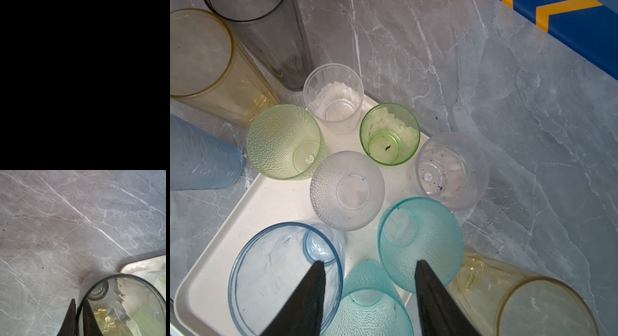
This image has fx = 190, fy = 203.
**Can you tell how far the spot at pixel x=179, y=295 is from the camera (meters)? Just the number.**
0.22

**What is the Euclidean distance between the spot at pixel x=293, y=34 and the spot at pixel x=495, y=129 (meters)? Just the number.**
0.33

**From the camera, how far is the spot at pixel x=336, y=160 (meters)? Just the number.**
0.19

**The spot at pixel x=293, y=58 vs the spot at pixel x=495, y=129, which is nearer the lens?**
spot at pixel x=293, y=58

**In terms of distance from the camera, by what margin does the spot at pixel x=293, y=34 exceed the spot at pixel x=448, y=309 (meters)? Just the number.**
0.14

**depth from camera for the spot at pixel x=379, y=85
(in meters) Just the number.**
0.32

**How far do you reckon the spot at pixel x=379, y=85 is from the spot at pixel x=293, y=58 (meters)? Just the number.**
0.14

